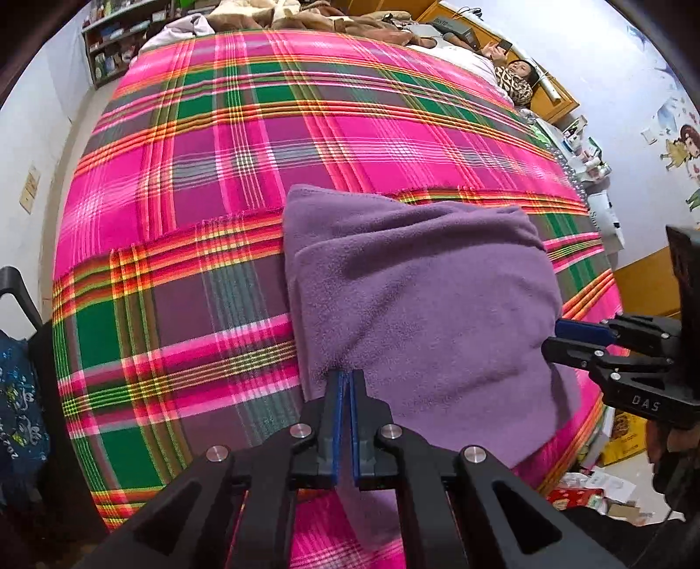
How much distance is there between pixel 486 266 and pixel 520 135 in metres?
0.383

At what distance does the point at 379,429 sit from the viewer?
7.1 centimetres

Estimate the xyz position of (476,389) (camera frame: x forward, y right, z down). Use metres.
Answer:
(0.136, 0.074, 0.048)

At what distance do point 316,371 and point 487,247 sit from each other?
12.7 centimetres

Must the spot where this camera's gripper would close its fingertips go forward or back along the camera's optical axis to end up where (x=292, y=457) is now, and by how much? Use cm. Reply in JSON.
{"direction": "back", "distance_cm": 6.9}

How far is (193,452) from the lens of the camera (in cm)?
11.0

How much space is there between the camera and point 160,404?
0.111 m

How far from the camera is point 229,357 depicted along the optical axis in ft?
0.427

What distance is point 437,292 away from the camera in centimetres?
13.7

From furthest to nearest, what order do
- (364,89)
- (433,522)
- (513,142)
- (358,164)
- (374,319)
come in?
(513,142), (364,89), (358,164), (374,319), (433,522)

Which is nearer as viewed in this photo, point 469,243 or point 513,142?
point 469,243

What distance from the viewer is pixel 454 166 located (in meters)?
0.222

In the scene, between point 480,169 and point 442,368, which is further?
point 480,169

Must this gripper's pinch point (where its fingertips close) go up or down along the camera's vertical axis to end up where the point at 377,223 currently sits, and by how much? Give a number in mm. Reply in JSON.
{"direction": "up", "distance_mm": 77}

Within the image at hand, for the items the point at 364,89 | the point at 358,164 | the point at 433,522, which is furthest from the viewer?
the point at 364,89

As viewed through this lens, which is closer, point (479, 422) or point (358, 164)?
point (479, 422)

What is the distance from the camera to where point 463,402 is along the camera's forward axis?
0.134m

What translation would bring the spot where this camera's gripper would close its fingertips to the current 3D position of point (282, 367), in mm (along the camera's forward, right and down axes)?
(6, -34, -2)

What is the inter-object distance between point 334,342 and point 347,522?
11.2 centimetres

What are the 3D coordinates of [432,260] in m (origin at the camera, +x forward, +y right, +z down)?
(0.140, 0.047, -0.024)

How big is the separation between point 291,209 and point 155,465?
6.40 inches

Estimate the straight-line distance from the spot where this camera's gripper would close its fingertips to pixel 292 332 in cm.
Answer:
3.8

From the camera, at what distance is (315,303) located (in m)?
0.124

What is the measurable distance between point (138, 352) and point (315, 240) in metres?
0.117

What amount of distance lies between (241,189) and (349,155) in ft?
0.292

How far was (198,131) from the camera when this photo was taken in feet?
0.521

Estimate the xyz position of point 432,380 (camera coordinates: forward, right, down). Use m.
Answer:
(0.130, 0.044, 0.039)
